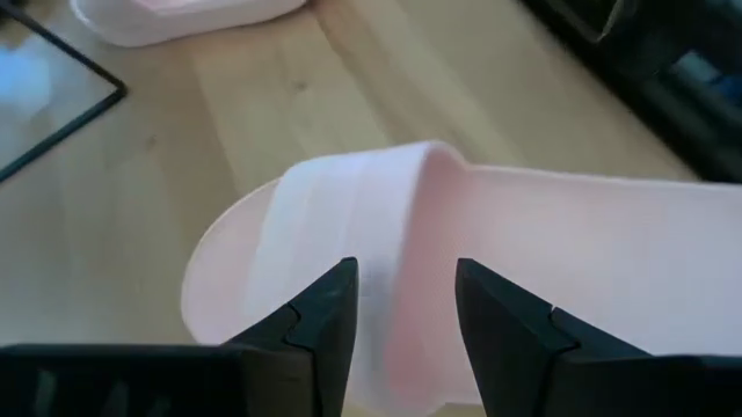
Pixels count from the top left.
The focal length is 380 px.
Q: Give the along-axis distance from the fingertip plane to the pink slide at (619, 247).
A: 39 mm ahead.
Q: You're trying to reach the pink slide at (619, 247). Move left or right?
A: From what I can see, right.
